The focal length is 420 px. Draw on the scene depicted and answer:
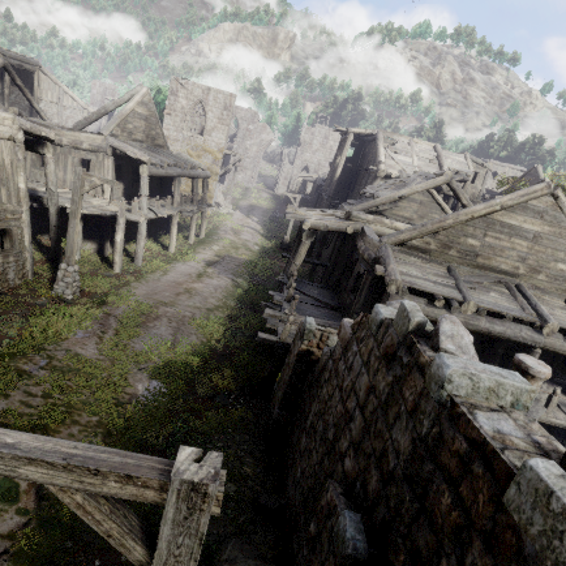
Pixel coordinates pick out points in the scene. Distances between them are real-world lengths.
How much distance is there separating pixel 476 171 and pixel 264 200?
2969 cm

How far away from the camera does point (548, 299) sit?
46.3 ft

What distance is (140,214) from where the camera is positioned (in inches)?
820

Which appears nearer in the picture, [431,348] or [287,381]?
[431,348]

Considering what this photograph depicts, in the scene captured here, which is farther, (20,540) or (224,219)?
(224,219)

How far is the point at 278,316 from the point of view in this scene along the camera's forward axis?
14.3 metres

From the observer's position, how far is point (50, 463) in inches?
90.5

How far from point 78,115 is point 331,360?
149 ft

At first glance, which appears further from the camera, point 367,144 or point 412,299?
point 367,144

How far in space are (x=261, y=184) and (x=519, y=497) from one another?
67823mm

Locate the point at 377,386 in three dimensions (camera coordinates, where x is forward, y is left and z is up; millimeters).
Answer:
(5285, -1181, -1320)

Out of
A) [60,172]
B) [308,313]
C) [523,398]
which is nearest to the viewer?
[523,398]

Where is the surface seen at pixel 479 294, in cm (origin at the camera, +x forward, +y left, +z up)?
(1287, -581, -37)

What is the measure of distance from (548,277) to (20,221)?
18.5m

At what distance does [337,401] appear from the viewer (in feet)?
22.1

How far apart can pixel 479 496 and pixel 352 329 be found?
4.27 meters

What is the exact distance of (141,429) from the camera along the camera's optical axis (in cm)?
927

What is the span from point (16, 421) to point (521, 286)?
48.0 ft

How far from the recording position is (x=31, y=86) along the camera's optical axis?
3968cm

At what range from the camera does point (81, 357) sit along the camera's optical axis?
37.1 ft

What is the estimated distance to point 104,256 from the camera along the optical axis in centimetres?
2198

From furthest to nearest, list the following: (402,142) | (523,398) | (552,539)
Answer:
(402,142) → (523,398) → (552,539)

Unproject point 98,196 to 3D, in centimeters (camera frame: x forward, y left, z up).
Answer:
(1929, 867, 402)
